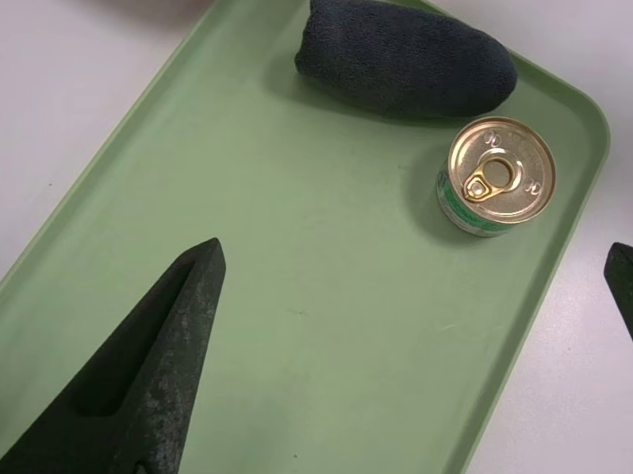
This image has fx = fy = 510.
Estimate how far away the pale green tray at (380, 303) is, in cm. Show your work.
Physical size ≈ 27.4 cm
Edge pixels: (65, 198), (495, 397)
Size in pixels = √((495 − 65)² + (397 − 198)²) = 474 px
Distance = focal length × physical size / size in pixels = 510 × 27.4 / 474 = 29.5 cm
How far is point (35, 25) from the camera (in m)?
0.32
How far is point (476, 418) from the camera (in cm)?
30.0
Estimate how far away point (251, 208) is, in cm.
30.7
